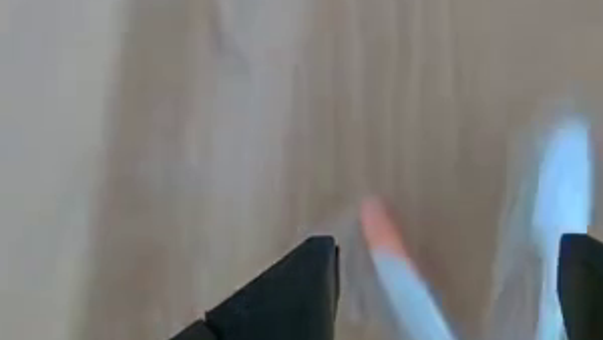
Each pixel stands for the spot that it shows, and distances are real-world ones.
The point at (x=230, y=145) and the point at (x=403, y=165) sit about 0.05 m from each other.
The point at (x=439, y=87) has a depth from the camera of 0.18 m.
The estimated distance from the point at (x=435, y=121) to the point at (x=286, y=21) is 0.05 m.
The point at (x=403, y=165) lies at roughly 0.18 m from the camera.
